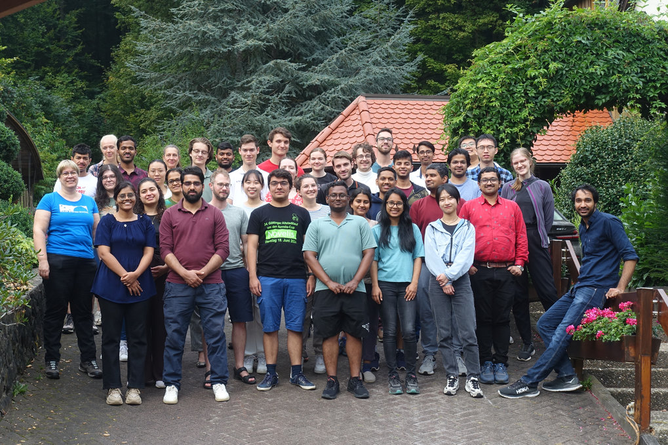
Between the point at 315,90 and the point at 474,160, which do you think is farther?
the point at 315,90

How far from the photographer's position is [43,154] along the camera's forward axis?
27.0 meters

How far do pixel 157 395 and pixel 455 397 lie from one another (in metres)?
2.83

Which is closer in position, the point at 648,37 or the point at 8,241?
the point at 8,241

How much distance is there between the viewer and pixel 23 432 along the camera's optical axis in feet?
18.9

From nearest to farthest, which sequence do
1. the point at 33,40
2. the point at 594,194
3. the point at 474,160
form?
the point at 594,194 < the point at 474,160 < the point at 33,40

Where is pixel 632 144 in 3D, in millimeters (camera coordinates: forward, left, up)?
(16172, -6771, 1767)

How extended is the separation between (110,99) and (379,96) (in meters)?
21.2

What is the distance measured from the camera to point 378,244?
7.15 m

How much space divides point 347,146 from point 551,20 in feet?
30.1

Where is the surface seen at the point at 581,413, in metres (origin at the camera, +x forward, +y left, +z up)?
(6.29, -2.18, -1.69)

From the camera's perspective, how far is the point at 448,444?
563cm

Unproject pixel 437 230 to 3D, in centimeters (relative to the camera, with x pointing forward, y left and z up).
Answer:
(710, -103, -8)

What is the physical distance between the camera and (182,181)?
683cm

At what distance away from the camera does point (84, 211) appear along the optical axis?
7383 millimetres

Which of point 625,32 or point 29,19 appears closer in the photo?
point 625,32

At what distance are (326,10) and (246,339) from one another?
20.8 meters

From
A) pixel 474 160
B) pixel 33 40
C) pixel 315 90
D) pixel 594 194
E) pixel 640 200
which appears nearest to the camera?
pixel 594 194

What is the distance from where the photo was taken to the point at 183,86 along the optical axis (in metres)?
27.4

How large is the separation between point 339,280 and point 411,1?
91.2 ft

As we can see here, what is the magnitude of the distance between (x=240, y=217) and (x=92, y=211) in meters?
1.57

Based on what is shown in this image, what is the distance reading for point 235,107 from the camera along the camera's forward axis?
2531 cm

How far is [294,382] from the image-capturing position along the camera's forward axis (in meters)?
7.08
